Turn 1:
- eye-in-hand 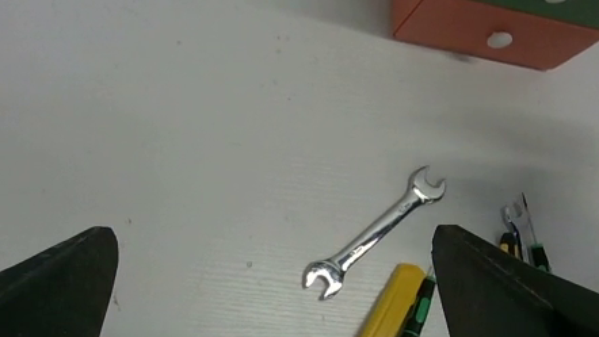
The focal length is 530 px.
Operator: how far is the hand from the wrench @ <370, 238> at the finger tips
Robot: 0.281 m in a straight line.
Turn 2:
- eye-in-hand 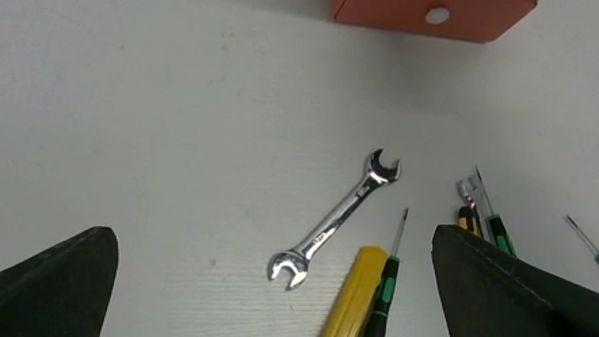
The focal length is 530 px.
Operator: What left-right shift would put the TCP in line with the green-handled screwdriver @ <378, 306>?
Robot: Should be 0.071 m right.
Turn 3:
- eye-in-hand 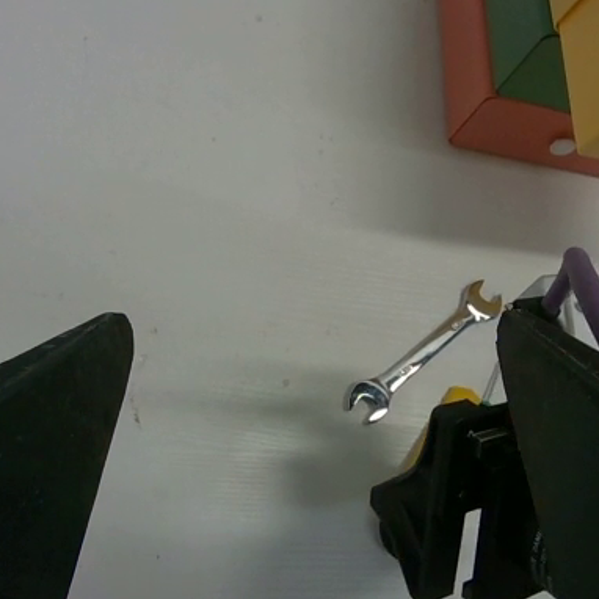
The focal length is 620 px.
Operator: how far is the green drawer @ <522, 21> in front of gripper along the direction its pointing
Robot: It's 0.319 m.
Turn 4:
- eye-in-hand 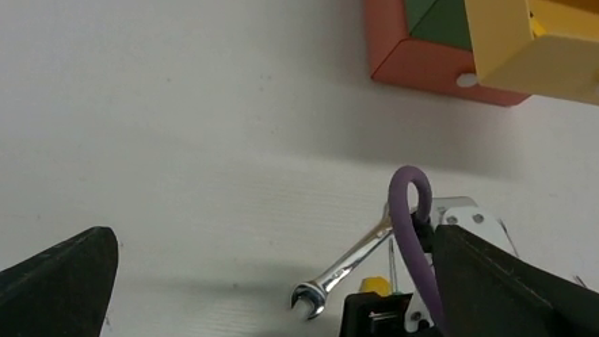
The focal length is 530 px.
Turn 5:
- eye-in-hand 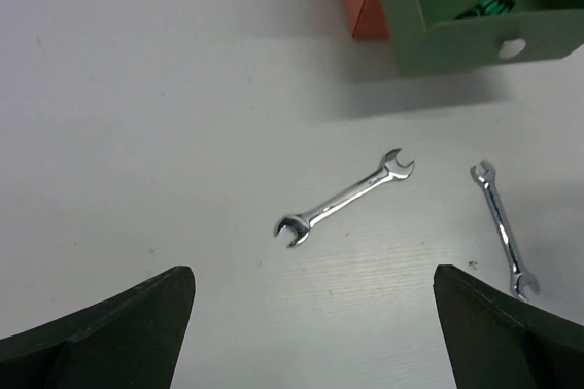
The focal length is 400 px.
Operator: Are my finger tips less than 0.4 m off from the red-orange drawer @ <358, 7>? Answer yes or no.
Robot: yes
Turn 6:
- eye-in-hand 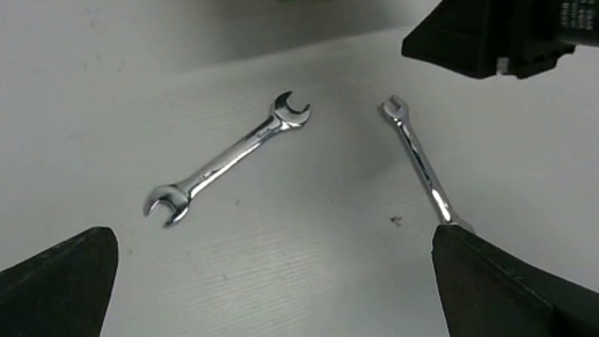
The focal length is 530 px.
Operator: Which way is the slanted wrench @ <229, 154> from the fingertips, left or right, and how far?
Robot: Around 0.042 m left.
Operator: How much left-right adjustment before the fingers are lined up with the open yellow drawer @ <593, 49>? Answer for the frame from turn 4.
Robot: Should be 0.196 m right.
